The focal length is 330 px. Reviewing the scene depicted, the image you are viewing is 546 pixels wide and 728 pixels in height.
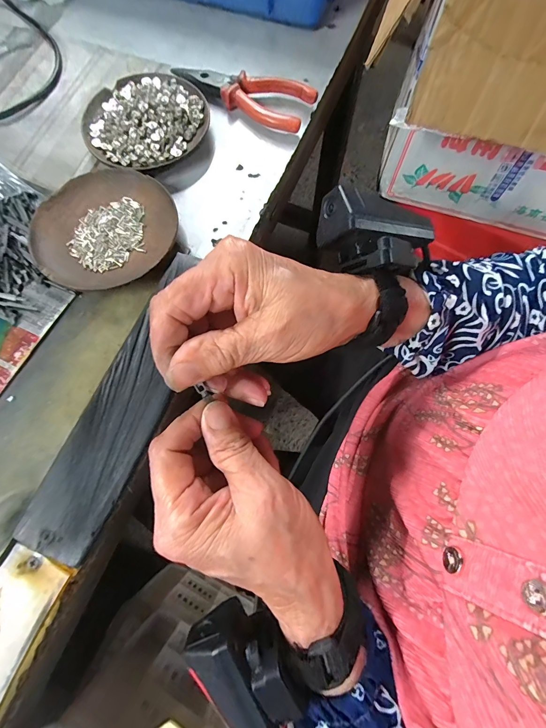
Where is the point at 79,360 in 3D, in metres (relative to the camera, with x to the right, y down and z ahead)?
(-0.147, -0.003, 0.248)

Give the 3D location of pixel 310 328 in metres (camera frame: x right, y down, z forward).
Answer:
(0.019, -0.018, 0.162)

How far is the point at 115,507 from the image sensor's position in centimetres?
21.0

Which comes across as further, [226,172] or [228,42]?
[228,42]

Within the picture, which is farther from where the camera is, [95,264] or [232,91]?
[232,91]

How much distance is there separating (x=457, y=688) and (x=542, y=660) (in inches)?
1.67

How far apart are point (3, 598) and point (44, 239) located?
0.252 meters

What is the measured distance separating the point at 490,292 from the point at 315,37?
0.343m

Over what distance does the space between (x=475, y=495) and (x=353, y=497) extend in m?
0.116

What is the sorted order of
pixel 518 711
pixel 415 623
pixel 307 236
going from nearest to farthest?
pixel 518 711 → pixel 415 623 → pixel 307 236

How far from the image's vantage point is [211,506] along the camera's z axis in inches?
6.17

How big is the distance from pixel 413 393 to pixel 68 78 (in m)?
0.471

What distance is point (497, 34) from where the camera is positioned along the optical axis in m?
0.256

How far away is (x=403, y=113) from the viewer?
0.988 ft

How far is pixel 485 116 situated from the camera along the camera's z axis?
0.286 meters

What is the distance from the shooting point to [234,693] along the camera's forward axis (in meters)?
0.157

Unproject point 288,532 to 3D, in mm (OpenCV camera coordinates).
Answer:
(7, 78, 150)

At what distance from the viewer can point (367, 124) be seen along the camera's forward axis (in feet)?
3.999

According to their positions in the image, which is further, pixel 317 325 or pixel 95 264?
pixel 95 264

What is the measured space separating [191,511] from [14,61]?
0.492m

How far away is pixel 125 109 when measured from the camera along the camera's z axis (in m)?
0.294

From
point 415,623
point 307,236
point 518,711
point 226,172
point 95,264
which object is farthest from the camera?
point 307,236

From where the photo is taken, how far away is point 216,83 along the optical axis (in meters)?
0.316
